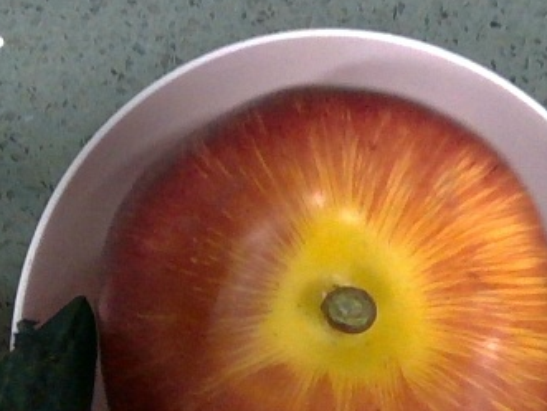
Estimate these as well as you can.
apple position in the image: (334, 324)
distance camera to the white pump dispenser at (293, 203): No white pump dispenser in view.
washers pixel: Can't see any washers.
